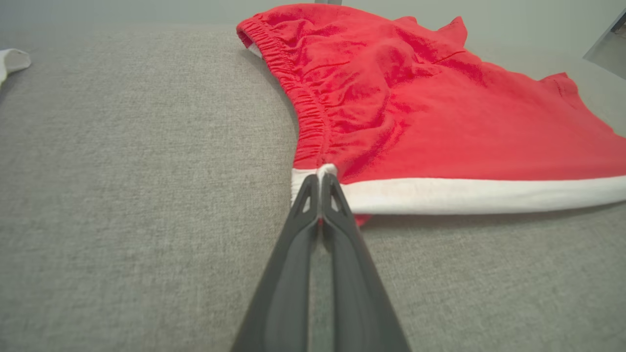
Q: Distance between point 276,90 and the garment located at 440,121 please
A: My estimate is 124 mm.
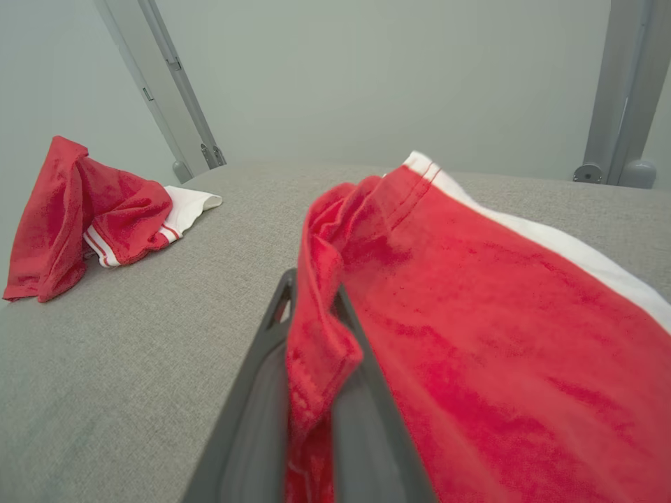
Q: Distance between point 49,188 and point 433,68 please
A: My estimate is 585 mm.
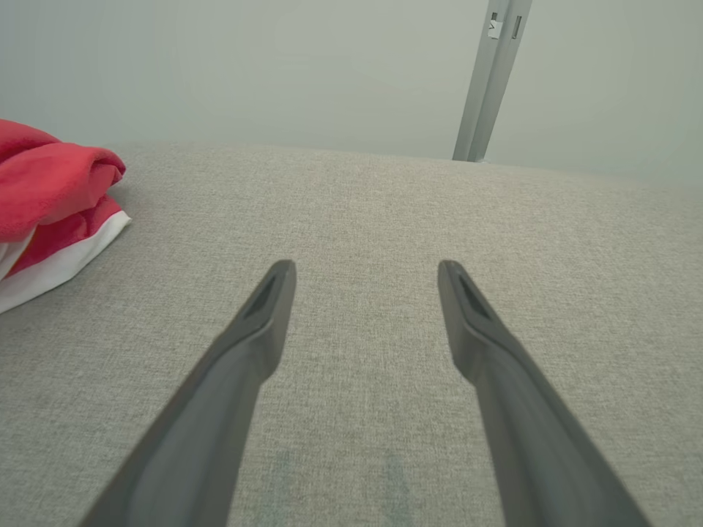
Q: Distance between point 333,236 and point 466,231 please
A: My estimate is 108 mm.
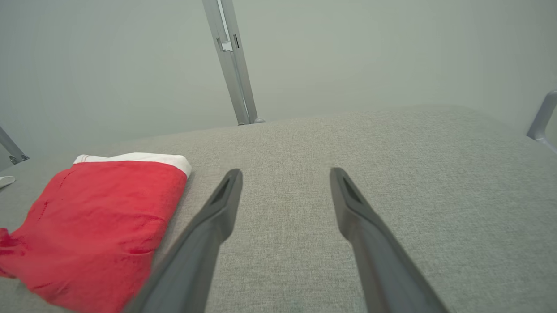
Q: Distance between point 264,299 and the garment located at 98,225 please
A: My estimate is 166 mm.
